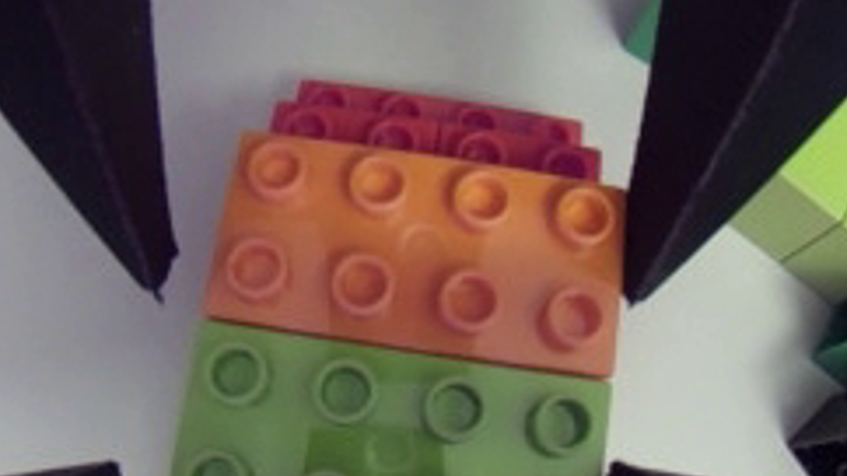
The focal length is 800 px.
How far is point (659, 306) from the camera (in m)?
0.177
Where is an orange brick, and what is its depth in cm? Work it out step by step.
Position in the image: (400, 250)
Endpoints: (220, 221), (618, 284)
Span in pixels = √((618 - 220)² + (284 - 221)²) = 403 px
Real span ≈ 6.0 cm
Distance = focal length · real span / span in pixels = 800 · 6.0 / 403 = 11.9 cm
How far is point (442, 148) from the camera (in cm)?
15.4
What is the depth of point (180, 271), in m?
0.179
